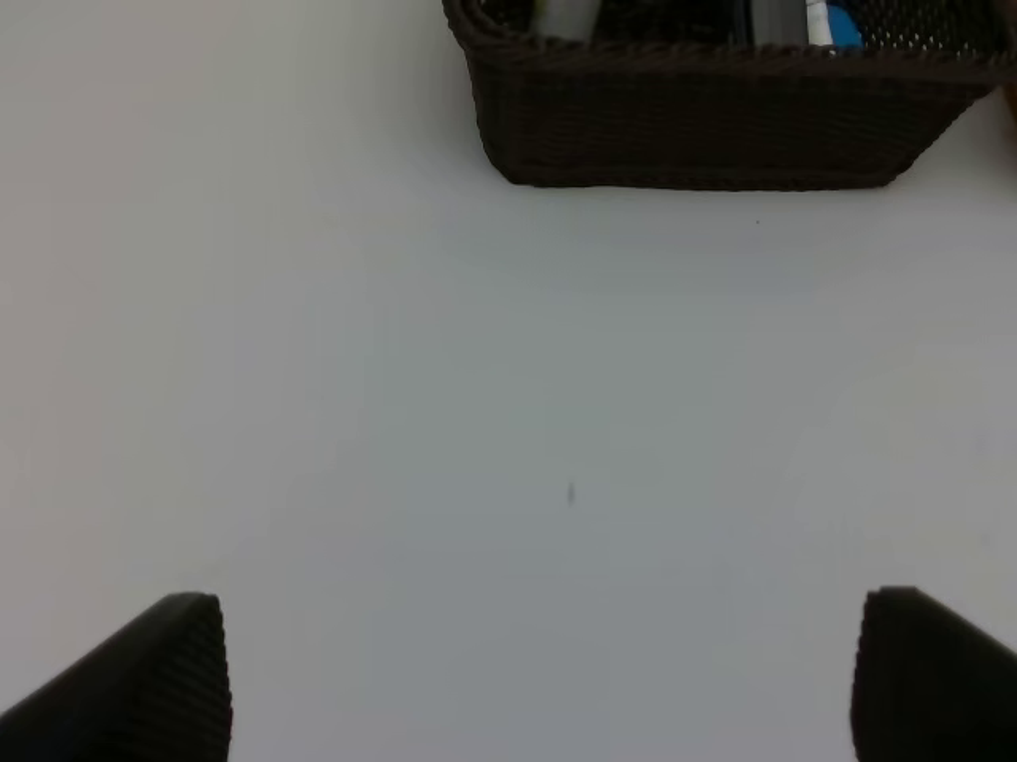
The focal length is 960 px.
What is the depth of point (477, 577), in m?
0.383
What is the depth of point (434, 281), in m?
0.481
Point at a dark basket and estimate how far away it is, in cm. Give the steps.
Pixel: (699, 119)
Opposite edges: (472, 96), (986, 96)
Size in pixels = 986 - 472 = 514 px
Physical size: about 25.0 cm
Depth = focal length * physical size / size in pixels = 960 * 25.0 / 514 = 46.7 cm
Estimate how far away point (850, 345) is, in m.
0.490
